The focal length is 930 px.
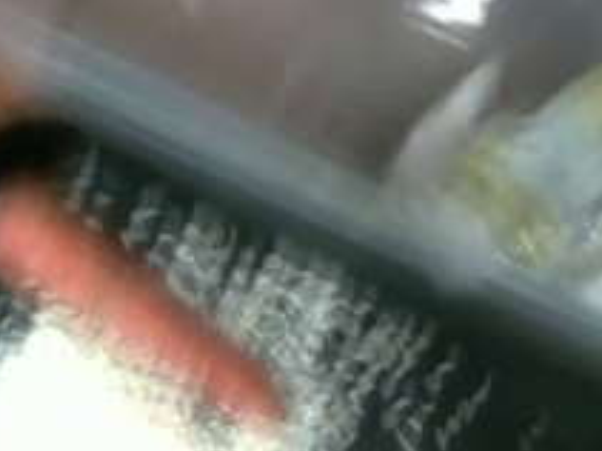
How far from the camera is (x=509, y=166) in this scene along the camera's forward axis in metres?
0.330

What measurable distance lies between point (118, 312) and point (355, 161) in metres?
0.110

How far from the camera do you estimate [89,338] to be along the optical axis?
363mm

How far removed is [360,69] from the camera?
39.4cm

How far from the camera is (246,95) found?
1.276ft

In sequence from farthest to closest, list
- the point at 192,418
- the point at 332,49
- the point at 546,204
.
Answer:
the point at 332,49
the point at 192,418
the point at 546,204

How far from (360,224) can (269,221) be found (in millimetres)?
45

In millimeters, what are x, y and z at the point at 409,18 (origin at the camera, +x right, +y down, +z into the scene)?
(48, -89, 401)

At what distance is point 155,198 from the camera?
1.237 ft

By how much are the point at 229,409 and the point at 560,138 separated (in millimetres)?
160

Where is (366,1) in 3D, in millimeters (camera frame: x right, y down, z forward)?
(29, -96, 402)

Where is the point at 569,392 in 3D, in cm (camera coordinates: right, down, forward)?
(10.7, 6.7, 35.8)

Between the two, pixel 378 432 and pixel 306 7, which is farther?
pixel 306 7

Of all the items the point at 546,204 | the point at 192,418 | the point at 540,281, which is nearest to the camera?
the point at 540,281

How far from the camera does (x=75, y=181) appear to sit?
378mm

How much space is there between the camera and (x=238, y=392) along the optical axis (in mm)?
345

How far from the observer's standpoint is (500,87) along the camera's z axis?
39.4cm

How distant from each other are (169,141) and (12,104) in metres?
0.063

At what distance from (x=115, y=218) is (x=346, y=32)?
0.122 m

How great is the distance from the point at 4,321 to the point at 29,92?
9.1 cm

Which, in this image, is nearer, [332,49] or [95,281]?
[95,281]

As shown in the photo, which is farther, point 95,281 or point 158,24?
point 158,24

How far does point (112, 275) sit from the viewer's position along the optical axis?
34.6 cm
